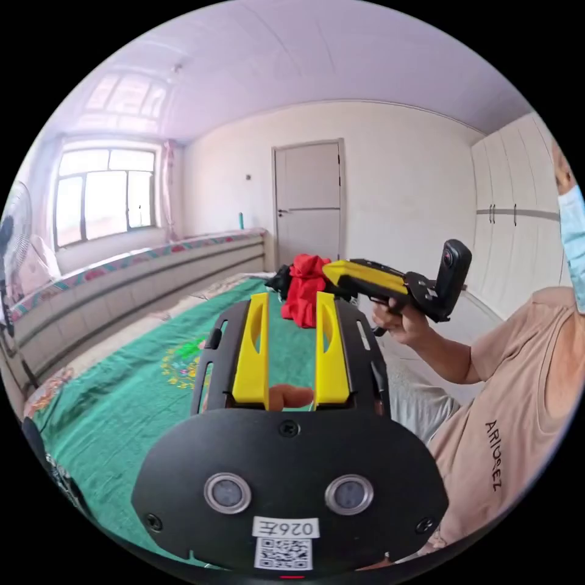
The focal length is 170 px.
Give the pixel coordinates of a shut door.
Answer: (x=308, y=201)
